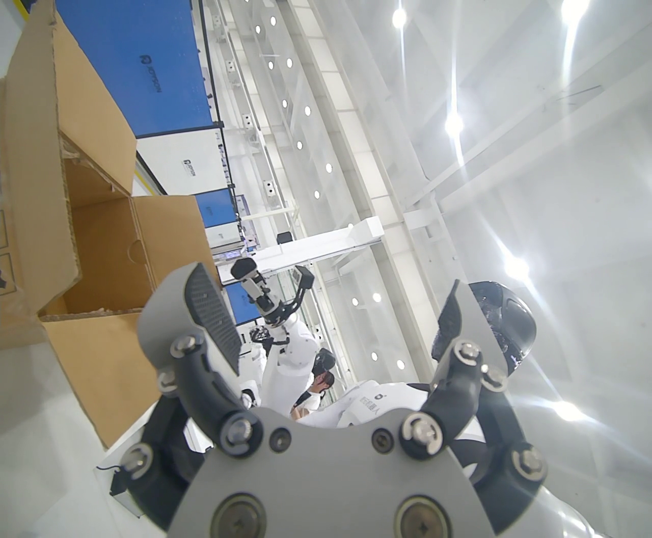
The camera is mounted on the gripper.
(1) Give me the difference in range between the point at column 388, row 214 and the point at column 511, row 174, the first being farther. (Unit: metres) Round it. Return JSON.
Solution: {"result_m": 1.8}
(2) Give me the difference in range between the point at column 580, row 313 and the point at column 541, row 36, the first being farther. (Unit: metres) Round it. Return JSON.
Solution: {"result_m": 0.6}
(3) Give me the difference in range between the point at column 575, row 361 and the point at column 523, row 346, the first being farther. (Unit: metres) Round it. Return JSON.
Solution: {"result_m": 3.2}
